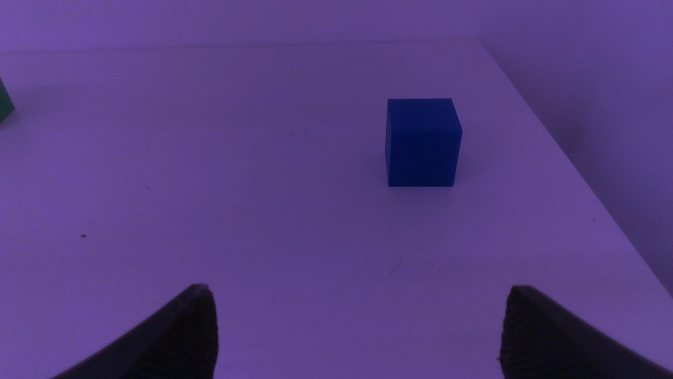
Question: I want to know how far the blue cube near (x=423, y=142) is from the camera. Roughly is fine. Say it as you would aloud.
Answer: Thirty-five centimetres

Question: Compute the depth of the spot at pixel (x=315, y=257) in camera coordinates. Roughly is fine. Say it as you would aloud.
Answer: Thirty-one centimetres

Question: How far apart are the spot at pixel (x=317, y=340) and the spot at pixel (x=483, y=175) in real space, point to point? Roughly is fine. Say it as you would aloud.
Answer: Twenty centimetres

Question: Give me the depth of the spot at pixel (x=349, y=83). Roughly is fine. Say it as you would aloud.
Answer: Fifty-two centimetres

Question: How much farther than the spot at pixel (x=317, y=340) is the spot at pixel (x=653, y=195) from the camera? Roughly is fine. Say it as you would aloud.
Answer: Twenty-two centimetres

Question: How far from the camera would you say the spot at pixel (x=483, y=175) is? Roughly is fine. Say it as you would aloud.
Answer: Thirty-eight centimetres

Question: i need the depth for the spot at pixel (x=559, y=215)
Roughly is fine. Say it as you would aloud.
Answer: Thirty-four centimetres

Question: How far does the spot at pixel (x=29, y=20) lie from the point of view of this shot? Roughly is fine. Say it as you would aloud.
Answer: Fifty-eight centimetres

